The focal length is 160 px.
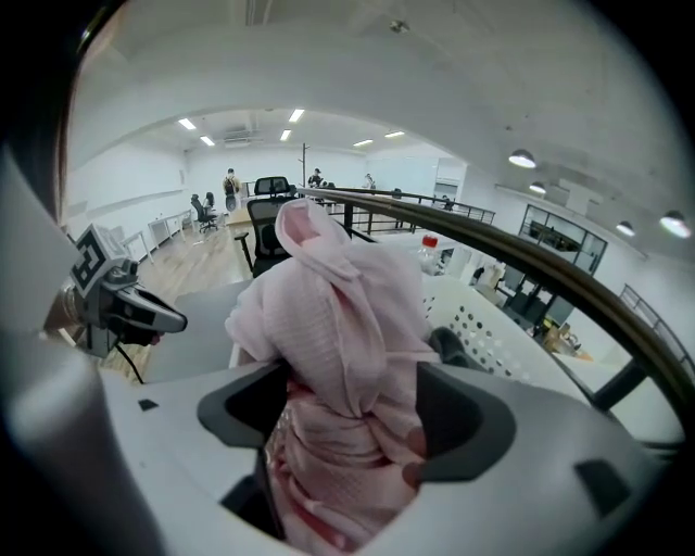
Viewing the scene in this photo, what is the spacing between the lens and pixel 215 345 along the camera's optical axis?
31.3 cm

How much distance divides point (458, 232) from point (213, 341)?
0.73m

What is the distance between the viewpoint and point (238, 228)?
4.626ft

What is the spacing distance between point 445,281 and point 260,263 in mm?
1498

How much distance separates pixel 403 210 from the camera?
1.975 ft

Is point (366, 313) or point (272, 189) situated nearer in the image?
point (366, 313)

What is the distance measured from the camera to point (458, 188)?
12.541 feet

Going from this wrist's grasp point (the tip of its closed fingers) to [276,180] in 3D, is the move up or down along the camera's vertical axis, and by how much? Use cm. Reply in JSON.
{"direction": "up", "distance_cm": 106.3}

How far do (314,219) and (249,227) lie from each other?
69.69 inches

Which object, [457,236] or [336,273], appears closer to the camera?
[336,273]

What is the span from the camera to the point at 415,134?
224.6cm

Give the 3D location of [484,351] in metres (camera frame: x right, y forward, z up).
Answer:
(0.167, 0.159, -0.086)

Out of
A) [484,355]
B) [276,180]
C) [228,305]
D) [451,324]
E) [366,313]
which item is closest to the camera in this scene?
[366,313]

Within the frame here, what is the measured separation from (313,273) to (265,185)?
1.79 metres

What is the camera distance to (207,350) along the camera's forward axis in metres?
0.30

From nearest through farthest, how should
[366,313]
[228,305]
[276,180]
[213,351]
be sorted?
[366,313]
[213,351]
[228,305]
[276,180]

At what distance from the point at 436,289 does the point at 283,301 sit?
176 mm

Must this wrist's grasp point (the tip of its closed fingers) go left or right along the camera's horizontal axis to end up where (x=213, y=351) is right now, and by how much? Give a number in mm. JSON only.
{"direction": "left", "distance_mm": 307}

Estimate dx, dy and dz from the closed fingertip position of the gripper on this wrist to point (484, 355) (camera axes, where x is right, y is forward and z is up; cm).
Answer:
(17.4, 5.1, -3.8)

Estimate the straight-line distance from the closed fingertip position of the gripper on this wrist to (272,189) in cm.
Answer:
181.7

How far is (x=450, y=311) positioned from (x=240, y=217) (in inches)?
79.43

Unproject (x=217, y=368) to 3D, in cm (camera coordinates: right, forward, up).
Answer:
(-27.7, 26.7, -18.4)

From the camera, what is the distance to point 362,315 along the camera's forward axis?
94mm

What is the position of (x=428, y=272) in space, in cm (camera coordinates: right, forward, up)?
(17.2, 33.5, 2.1)

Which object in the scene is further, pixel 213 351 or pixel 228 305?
pixel 228 305

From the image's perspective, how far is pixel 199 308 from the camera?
40.5 cm

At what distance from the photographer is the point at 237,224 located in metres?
1.38
